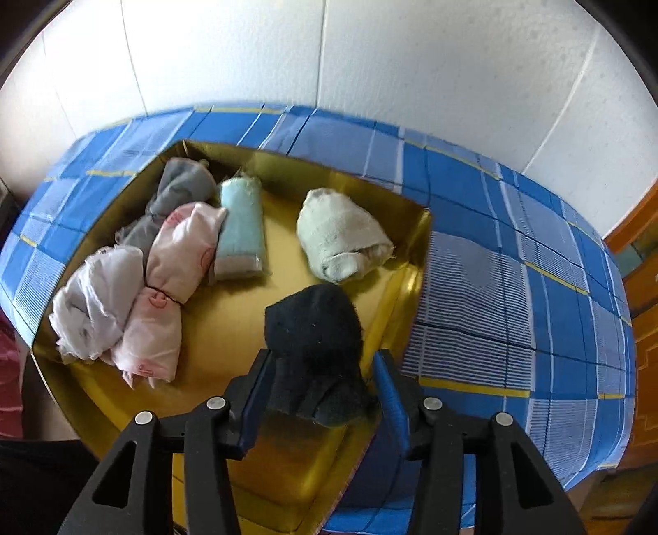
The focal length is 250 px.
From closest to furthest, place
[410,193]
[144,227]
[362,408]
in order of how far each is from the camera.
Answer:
[362,408], [144,227], [410,193]

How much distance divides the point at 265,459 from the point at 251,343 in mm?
93

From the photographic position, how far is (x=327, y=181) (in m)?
0.224

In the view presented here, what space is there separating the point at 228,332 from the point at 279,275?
6.7 centimetres

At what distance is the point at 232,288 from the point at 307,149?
215mm

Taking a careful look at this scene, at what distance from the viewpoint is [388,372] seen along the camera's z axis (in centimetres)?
9.7

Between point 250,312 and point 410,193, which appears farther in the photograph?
point 410,193

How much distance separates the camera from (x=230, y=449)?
6.1cm

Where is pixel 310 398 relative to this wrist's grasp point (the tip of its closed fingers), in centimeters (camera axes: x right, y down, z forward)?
(-1.2, 3.4, 0.9)

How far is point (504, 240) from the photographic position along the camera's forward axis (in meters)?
0.281

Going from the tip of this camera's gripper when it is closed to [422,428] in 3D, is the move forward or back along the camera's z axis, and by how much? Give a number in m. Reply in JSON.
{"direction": "back", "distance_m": 0.061}

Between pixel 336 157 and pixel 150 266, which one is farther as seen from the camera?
pixel 336 157

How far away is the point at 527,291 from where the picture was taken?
25.3cm

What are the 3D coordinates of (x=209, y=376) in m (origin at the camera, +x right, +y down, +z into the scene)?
(-0.094, 0.077, 0.174)

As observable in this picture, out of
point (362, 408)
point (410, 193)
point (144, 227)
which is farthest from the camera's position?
point (410, 193)

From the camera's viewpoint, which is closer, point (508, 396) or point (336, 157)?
point (508, 396)

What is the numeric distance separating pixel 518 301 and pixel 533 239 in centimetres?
13.1

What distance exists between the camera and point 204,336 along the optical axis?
7.42 inches

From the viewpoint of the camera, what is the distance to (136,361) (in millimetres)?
143

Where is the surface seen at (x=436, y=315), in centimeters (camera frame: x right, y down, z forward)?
(10.4, 3.5, 22.8)

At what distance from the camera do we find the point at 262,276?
0.218m

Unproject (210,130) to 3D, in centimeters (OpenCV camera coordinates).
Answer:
(-19.0, -24.0, 32.6)

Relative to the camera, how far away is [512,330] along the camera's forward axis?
0.229 m

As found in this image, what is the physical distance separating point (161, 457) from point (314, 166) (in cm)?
23.6

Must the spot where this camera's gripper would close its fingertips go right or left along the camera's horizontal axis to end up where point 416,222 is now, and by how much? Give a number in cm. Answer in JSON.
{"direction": "right", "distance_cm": 7.6}

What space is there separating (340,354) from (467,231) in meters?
0.237

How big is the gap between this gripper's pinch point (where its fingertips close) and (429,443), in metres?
0.075
